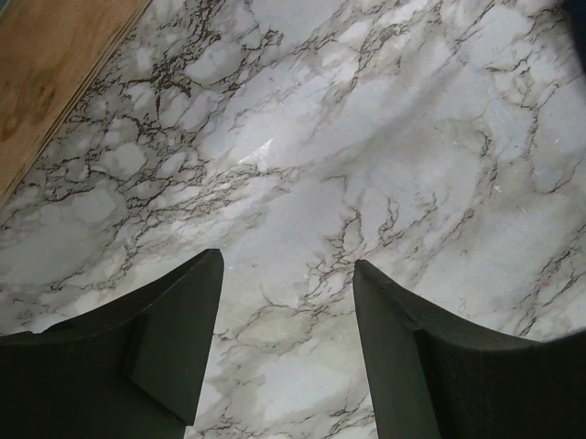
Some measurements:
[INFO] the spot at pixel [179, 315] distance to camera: 100 mm
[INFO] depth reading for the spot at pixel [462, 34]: 235 mm
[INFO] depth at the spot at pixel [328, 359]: 284 mm
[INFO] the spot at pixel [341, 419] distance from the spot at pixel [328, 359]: 56 mm
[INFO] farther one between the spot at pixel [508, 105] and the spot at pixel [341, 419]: The spot at pixel [341, 419]
